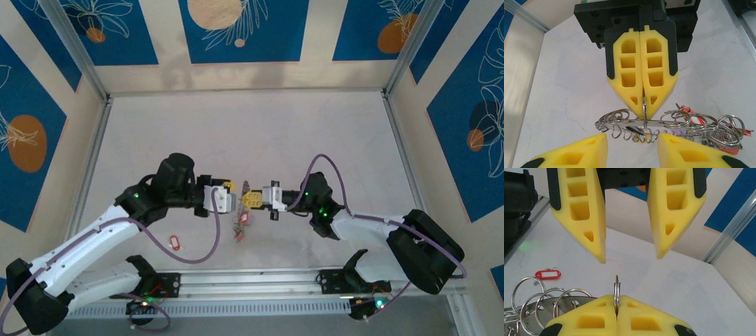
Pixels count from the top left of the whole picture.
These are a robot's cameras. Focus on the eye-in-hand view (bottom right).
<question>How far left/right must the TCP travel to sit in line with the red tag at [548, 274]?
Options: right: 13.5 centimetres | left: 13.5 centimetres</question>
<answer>left: 13.5 centimetres</answer>
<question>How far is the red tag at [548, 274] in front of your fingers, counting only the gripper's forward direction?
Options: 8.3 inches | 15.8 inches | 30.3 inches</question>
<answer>8.3 inches</answer>
